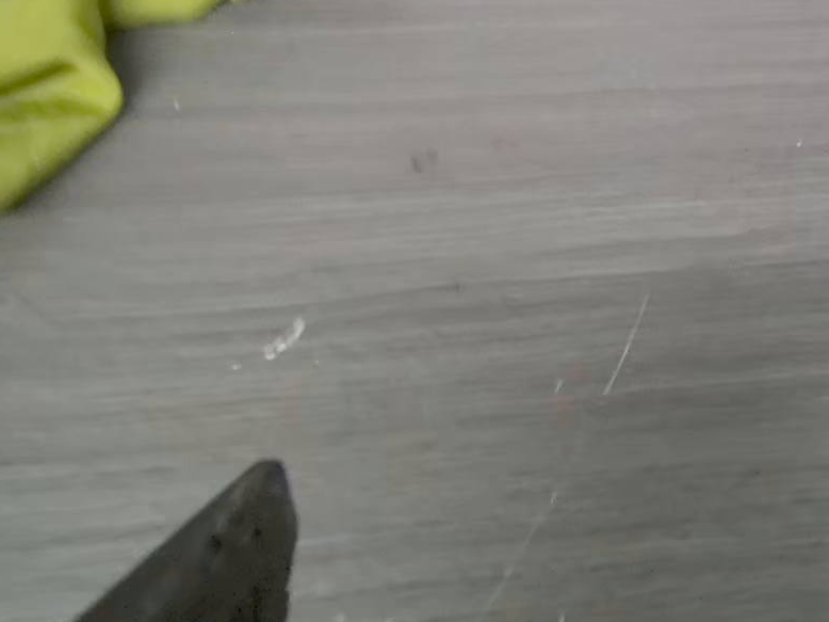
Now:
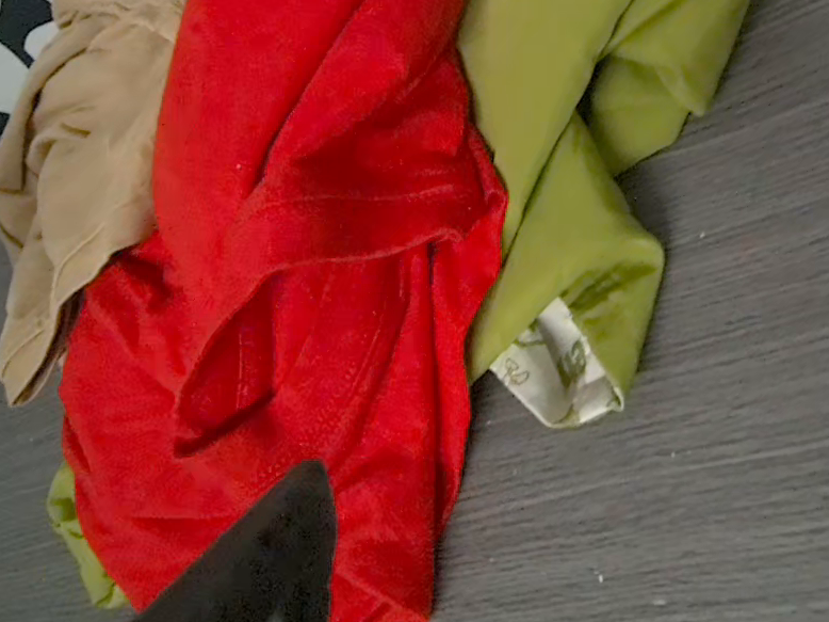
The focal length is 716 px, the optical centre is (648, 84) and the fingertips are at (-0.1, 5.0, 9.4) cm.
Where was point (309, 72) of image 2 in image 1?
out of view
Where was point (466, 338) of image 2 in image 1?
out of view
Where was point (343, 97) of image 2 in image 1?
out of view
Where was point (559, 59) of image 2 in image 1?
out of view
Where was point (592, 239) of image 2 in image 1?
[34, 49]
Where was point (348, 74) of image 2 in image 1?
out of view
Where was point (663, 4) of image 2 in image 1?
out of view
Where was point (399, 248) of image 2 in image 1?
out of view
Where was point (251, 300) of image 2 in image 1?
out of view
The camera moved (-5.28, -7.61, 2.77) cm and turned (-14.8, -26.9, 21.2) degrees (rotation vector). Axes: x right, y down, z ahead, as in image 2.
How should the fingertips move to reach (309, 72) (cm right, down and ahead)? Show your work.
In image 1: out of view, so can't triangulate
Depth by eye ≈ 24.7 cm
Right of the camera = (x - centre x) * depth / focal length = (309 - 648) * 24.7 / 716 = -11.7 cm
Down from the camera = (y - centre y) * depth / focal length = (72 - 84) * 24.7 / 716 = -0.4 cm
Offset = (right, down, depth) - fingertips = (-11.7, -0.4, 24.7) - (-0.1, 5.0, 9.4) = (-11.6, -5.4, 15.3) cm
If I closed now, would that point be between the fingertips? no
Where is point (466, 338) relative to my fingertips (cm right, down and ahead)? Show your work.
In image 1: out of view, so can't triangulate
Depth by eye ≈ 26.5 cm
Right of the camera ≈ -6.7 cm
Down from the camera ≈ 8.8 cm
Offset = (right, down, depth) - fingertips = (-6.7, 8.8, 26.5) - (-0.1, 5.0, 9.4) = (-6.6, 3.8, 17.1) cm
If I closed now, would that point be between the fingertips? no
